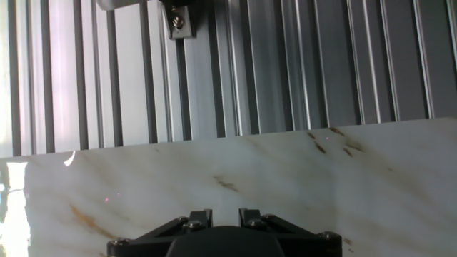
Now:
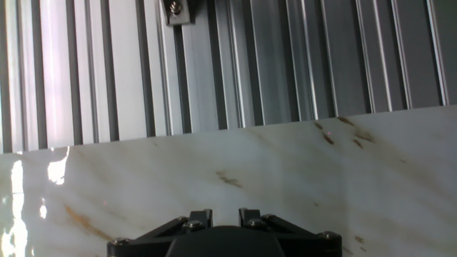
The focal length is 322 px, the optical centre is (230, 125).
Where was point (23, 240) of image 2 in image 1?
[31, 238]
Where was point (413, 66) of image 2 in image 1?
[401, 79]
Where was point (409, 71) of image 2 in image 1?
[397, 84]
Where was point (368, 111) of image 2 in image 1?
[358, 122]
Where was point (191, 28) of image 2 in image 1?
[192, 42]
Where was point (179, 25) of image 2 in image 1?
[181, 38]
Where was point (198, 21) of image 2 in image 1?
[199, 34]
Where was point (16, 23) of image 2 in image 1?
[26, 32]
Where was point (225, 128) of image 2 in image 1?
[223, 135]
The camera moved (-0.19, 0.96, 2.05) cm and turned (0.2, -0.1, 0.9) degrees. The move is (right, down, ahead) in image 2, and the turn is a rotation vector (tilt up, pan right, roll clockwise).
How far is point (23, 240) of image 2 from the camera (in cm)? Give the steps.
Match in image 1: (31, 238)
Lens distortion: small
With the camera's turn undone = (31, 238) rotated by (-0.2, 0.1, -0.9) degrees = (33, 242)
Parallax in x = 33 − 23 = 10 px
Pixels from centre = 33 − 230 = -197 px
Depth = (focal length × move right − pixels from centre × move ahead) ÷ parallax = (322 × (-0.19) − (-197) × 2.05) ÷ 10 = (-61.18 − (-403.85)) ÷ 10 = 342.67 ÷ 10 = 34.3 cm
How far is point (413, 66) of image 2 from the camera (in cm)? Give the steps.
Match in image 1: (401, 79)
Lens distortion: small
With the camera's turn undone = (401, 79) rotated by (-0.2, 0.1, -0.9) degrees = (401, 77)
Parallax in x = 401 − 413 = -12 px
Pixels from centre = 401 − 230 = 171 px
Depth = (focal length × move right − pixels from centre × move ahead) ÷ parallax = (322 × (-0.19) − 171 × 2.05) ÷ (-12) = (-61.18 − 350.55) ÷ (-12) = -411.73 ÷ (-12) = 34.3 cm
